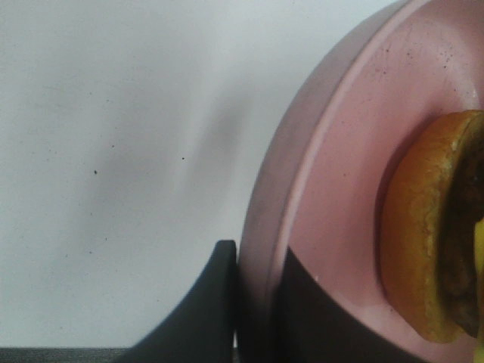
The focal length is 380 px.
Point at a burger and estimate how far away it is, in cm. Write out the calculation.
Pixel: (435, 227)
Edge pixels: (431, 124), (431, 341)
Size in the image = 341 − 124 = 217 px
True size ≈ 8.8 cm
Distance = focal length × true size ÷ size in the image = 380 × 8.8 ÷ 217 = 15.4 cm
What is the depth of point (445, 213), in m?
0.146
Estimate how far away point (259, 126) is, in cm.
28.6
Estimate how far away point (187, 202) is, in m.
0.252
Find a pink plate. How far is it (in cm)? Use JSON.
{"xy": [333, 166], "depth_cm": 13.8}
